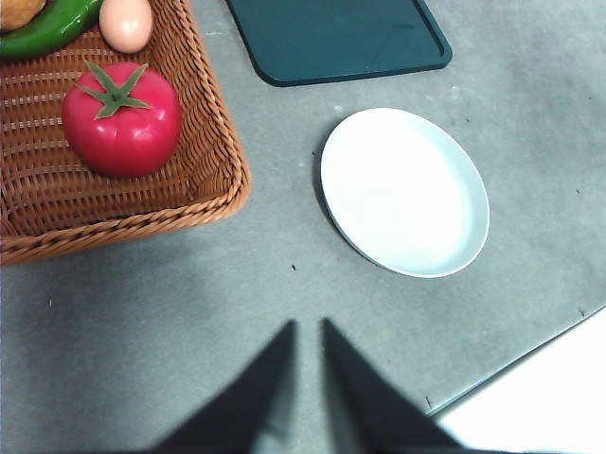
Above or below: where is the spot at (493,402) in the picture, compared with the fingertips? Below
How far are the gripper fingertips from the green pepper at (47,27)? About 359mm
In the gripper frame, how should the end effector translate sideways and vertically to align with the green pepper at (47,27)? Left 211mm and up 100mm
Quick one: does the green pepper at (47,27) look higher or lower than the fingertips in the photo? Higher
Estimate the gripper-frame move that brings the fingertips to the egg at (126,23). Left 153mm, up 105mm and forward 290mm
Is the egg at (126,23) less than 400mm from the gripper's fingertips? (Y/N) Y
